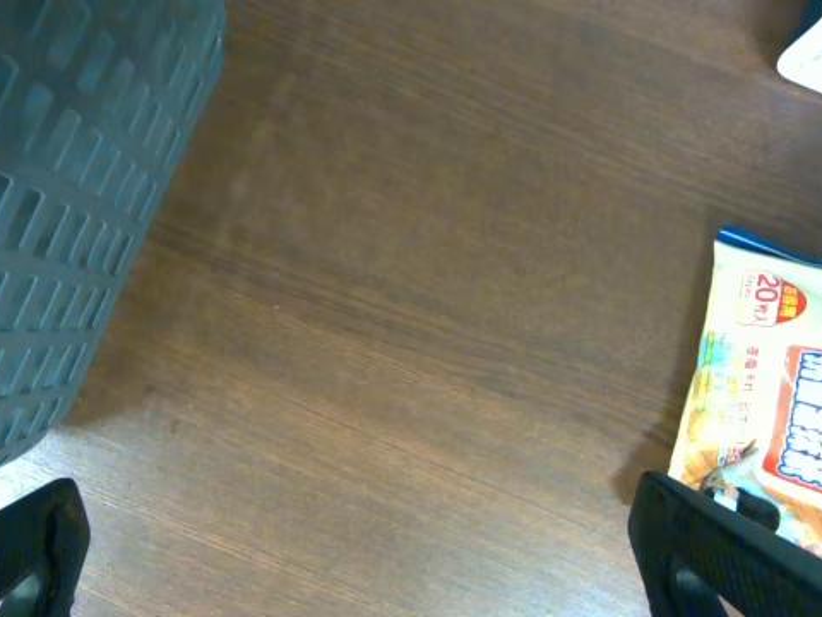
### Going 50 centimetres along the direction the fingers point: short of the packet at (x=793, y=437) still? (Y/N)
N

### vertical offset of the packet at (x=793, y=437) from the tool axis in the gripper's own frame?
15.8 centimetres down

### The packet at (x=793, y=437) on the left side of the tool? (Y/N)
N

